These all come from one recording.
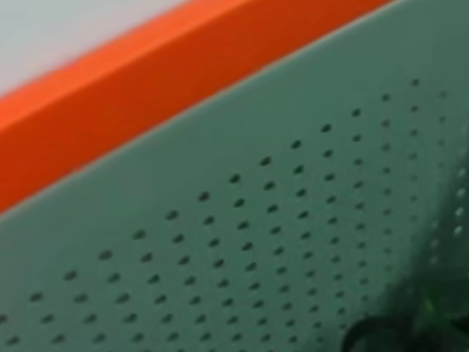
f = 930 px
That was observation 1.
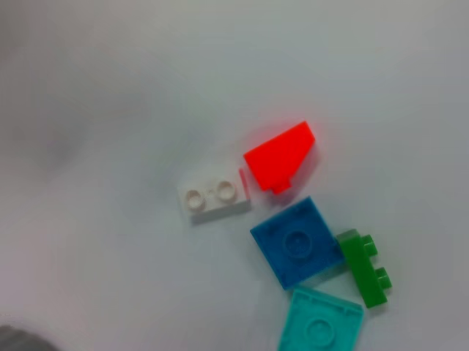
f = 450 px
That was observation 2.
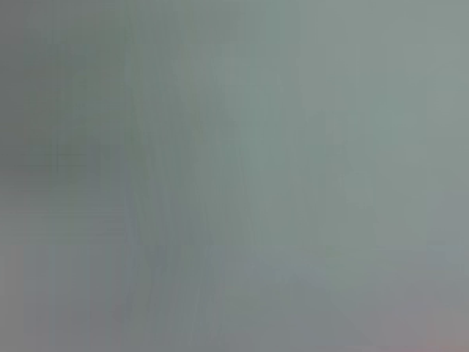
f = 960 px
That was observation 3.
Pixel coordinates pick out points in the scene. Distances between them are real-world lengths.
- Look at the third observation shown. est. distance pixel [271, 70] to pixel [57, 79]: 59 millimetres
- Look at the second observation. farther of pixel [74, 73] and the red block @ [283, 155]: pixel [74, 73]
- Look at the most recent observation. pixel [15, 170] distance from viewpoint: 256 millimetres
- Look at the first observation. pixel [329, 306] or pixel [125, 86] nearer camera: pixel [125, 86]
